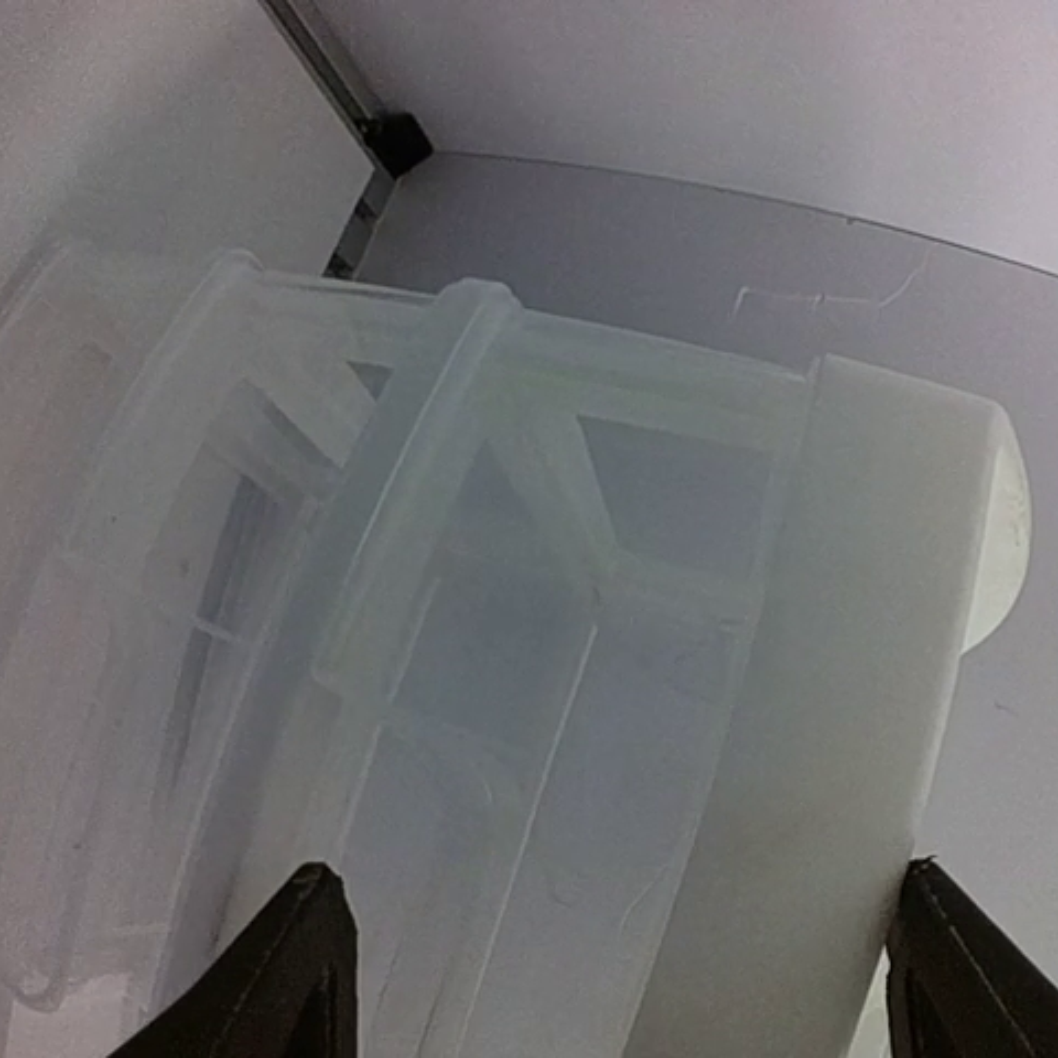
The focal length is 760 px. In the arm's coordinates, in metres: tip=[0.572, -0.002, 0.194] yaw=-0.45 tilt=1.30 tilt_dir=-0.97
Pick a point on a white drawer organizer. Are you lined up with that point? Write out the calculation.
White drawer organizer: pixel (858, 662)
Spot straight below the gripper: left of the image
Error right in the image: about 0.035 m
Error up in the image: about 0.022 m
Image right, in the arm's axes = (cos(yaw), sin(yaw)) = (cos(-0.45), sin(-0.45)) = (0.900, -0.435)
Image up, in the arm's axes = (-sin(yaw), cos(yaw)) = (0.435, 0.900)
Move = error right * image right + error up * image up = 0.035 * (0.900, -0.435) + 0.022 * (0.435, 0.900) = (0.041, 0.005) m
Target = tip + move = (0.572, -0.002) + (0.041, 0.005) = (0.613, 0.003) m
Length of the move = sqrt(0.041^2 + 0.005^2) = 0.041 m
Lined up (within 0.02 m)? 0.041 >= 0.02, so no
